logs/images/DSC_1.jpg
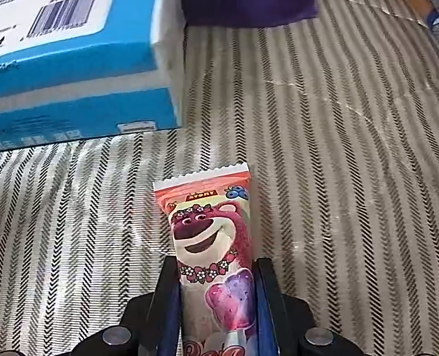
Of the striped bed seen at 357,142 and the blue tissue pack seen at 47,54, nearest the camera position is the blue tissue pack.
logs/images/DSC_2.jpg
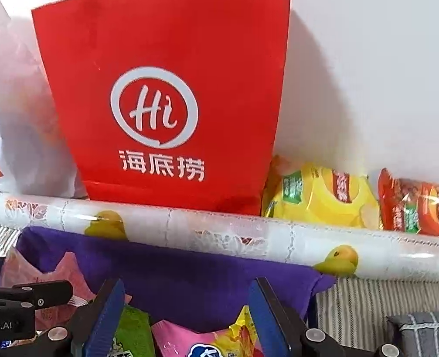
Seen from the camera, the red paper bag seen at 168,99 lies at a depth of 8.8 inches.
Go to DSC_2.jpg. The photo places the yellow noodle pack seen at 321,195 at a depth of 12.4 inches.
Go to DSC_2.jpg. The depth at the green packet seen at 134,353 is 6.3 inches.
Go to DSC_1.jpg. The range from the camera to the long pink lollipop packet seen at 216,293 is 4.1 inches.
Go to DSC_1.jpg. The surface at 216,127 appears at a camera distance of 6.5 inches.
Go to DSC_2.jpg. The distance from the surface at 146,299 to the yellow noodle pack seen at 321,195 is 9.2 inches.
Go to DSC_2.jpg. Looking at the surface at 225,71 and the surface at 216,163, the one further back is the surface at 216,163.
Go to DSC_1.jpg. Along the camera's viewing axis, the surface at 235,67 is 7.4 inches out.
